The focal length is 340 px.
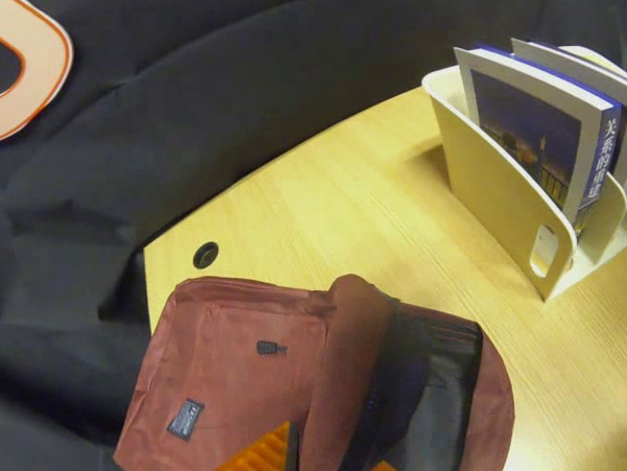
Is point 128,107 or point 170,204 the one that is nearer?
point 128,107

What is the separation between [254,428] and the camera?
0.29m

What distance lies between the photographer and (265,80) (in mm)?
476

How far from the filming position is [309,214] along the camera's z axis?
526 mm

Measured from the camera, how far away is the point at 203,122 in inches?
19.34

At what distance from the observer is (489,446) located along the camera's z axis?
0.20 metres

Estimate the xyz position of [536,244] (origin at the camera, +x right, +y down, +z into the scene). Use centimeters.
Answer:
(23.5, -0.1, 29.7)

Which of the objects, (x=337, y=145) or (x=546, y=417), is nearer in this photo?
(x=546, y=417)

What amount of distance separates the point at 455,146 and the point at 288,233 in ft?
0.94

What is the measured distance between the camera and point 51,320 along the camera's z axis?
474mm

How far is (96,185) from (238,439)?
1.666 ft

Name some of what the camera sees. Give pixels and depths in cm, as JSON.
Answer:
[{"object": "schoolbag", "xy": [237, 374], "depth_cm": 33.0}, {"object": "bookshelf", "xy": [507, 195], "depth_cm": 29.6}, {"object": "tabletop", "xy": [361, 216], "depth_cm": 48.3}]

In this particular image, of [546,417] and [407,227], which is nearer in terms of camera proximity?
[546,417]

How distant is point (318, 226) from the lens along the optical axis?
50.3 cm

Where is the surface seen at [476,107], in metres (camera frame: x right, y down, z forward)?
(0.172, -0.164, 0.306)

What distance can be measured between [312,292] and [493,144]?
0.870 feet

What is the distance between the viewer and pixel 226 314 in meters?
0.37

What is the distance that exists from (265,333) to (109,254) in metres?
0.44
